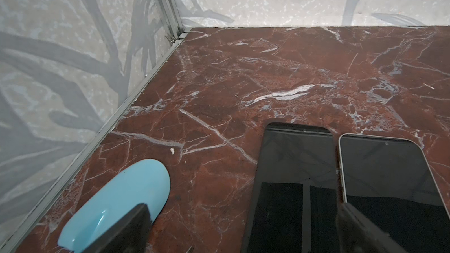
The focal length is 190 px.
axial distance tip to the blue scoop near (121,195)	5.9 centimeters.
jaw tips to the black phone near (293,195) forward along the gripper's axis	5.0 centimeters.
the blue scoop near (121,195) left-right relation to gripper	Left.
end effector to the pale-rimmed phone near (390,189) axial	4.9 centimeters.
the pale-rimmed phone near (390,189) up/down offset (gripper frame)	Down: 4.1 centimeters.
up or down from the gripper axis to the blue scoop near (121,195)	Down.
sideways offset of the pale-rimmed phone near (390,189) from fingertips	Right: 12.3 centimeters.
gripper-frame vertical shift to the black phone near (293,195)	Down: 4.9 centimeters.
